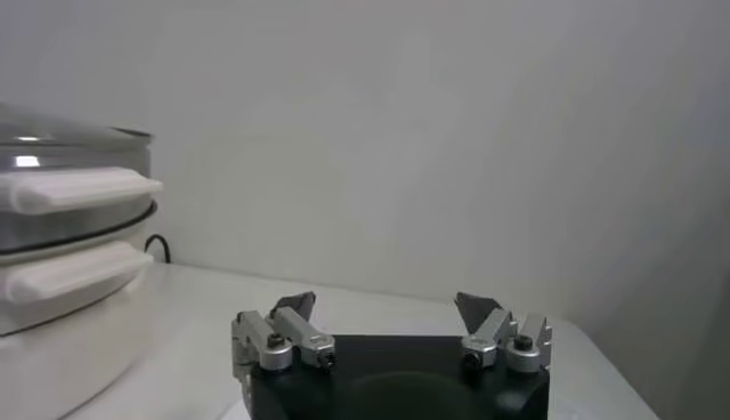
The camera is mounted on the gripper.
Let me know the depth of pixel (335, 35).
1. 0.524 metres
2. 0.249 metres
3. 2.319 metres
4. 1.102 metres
1. 0.524 metres
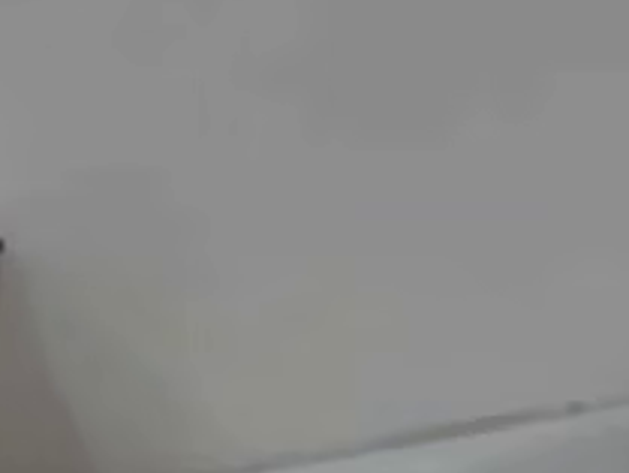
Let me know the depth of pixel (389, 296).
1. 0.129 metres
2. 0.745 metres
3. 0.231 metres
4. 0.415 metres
2. 0.745 metres
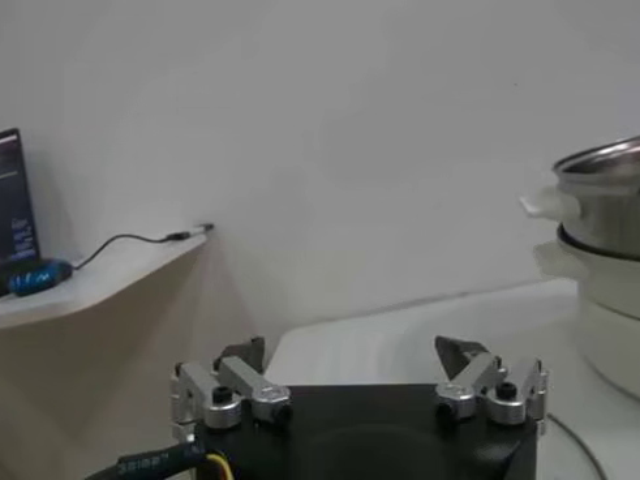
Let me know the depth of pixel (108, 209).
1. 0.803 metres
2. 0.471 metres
1. 0.803 metres
